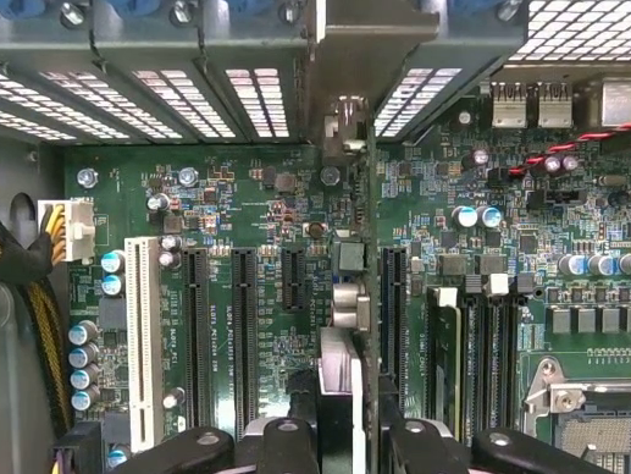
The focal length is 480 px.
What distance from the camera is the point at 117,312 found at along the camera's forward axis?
0.195m

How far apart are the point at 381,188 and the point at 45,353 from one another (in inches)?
5.92

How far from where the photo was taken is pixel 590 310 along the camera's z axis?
0.652ft

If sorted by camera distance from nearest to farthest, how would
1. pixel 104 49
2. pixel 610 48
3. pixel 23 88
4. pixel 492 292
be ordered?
1. pixel 104 49
2. pixel 23 88
3. pixel 610 48
4. pixel 492 292

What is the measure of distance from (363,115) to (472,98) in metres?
0.084

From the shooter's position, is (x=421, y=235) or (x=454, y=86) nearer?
(x=454, y=86)

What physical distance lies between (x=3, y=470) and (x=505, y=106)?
0.227 m

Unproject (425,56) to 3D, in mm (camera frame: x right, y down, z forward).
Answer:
(22, -37, 99)

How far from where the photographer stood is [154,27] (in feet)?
0.296

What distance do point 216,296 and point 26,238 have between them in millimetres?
76

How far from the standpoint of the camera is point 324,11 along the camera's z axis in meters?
0.088

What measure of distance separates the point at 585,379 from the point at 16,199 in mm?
241

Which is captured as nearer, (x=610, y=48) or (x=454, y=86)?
(x=454, y=86)

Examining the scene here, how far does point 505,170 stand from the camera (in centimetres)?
18.6

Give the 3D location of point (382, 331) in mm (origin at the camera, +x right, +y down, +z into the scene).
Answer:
(28, 39, 198)

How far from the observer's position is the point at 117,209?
19.8cm

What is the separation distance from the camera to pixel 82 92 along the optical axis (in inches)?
4.77

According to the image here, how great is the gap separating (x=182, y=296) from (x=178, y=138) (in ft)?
0.209

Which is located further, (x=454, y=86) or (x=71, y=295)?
(x=71, y=295)

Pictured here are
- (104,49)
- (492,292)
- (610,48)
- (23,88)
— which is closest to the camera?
(104,49)

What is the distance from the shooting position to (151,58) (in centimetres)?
9.8

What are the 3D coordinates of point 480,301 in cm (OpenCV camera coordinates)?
(6.7, 2.6, 19.4)

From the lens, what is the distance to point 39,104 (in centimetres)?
13.2
